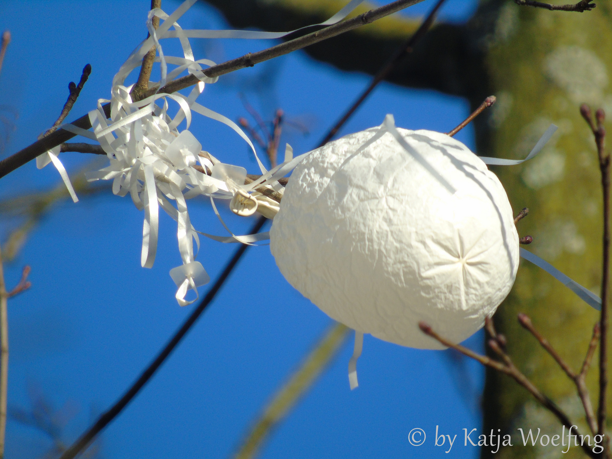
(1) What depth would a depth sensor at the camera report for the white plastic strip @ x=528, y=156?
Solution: 33.8 centimeters.
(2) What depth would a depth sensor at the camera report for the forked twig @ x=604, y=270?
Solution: 25.7 centimeters.
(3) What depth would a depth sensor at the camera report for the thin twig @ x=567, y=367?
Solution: 26.4 centimeters.
